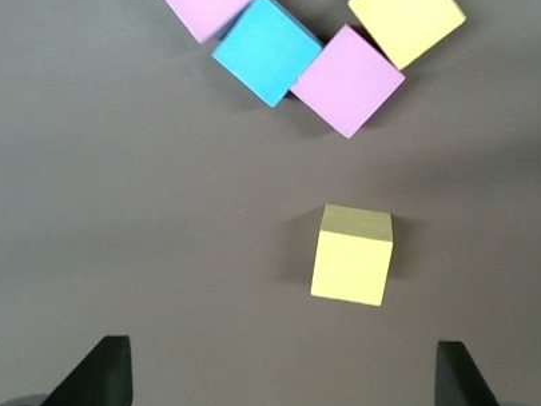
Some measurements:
Operator: What is the projected distance from the fingertips to the lone yellow block at pixel (354, 255) along the approach direction?
Robot: 10.1 inches
Operator: Identify whether the lone yellow block at pixel (354, 255) is left or right of the gripper in the image.
Robot: right
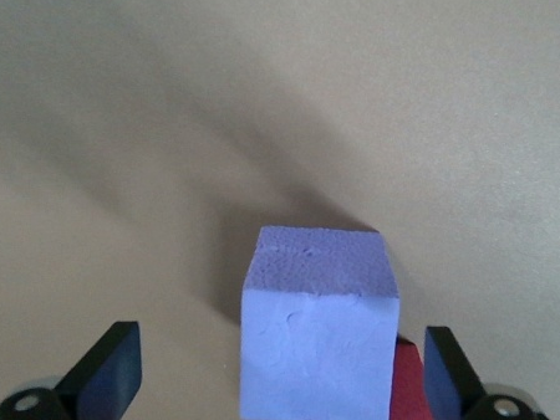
Operator: What is the projected distance from the fingertips to the purple block at pixel (316, 331) along the approach direction?
Robot: 0.5 inches
Operator: Identify whether the purple block at pixel (316, 331) is left or right of the gripper in the image.
Robot: right
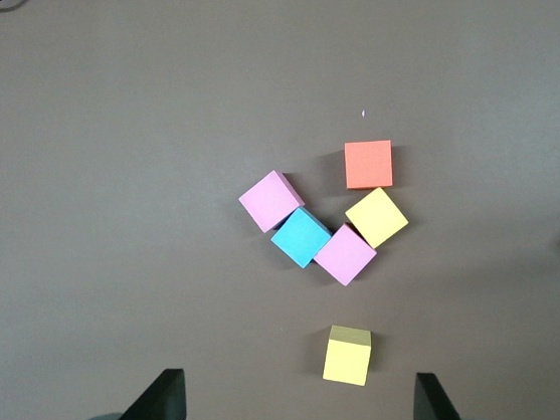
Operator: What is the projected distance from the fingertips to the lone yellow block at pixel (347, 354) along the approach direction?
Robot: 14.5 inches
Operator: Identify whether the lone yellow block at pixel (347, 354) is left or right of the gripper in the image.
Robot: right
